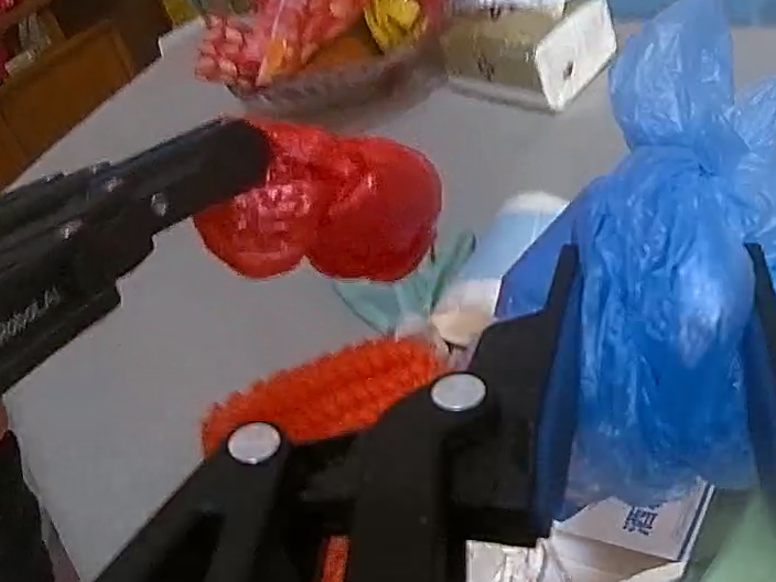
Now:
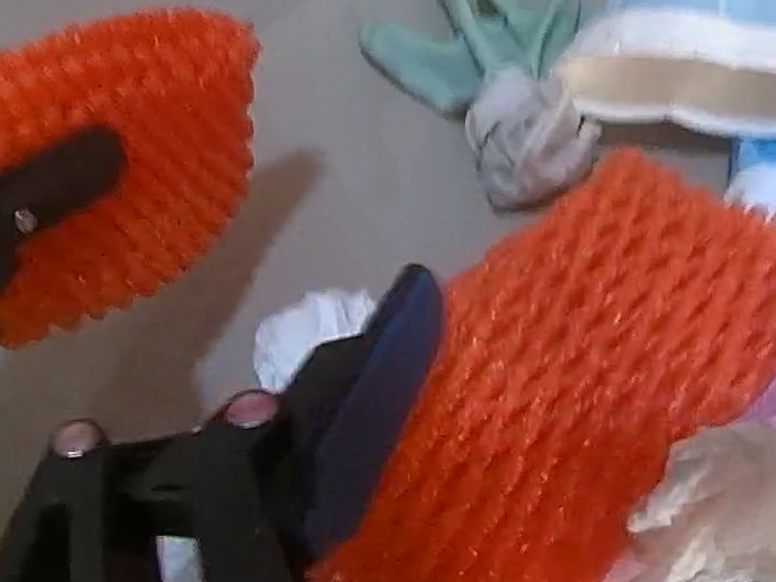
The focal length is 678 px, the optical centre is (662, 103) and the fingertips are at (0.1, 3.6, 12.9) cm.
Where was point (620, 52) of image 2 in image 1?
[465, 307]
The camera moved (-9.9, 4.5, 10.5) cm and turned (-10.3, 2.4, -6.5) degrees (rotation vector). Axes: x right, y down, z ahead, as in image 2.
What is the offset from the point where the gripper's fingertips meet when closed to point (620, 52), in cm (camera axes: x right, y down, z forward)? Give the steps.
Match in image 1: (465, 307)
Lens distortion: too large to triangulate
Estimated depth ≈ 19.6 cm
Right of the camera = (x - centre x) · depth / focal length = (620 - 662) · 19.6 / 678 = -1.2 cm
Down from the camera = (y - centre y) · depth / focal length = (52 - 103) · 19.6 / 678 = -1.5 cm
From the fingertips = (right, down, depth) - fingertips = (-1.2, -1.5, 19.6) - (0.1, 3.6, 12.9) = (-1.3, -5.1, 6.7) cm
Is that point where the fingertips would close? no
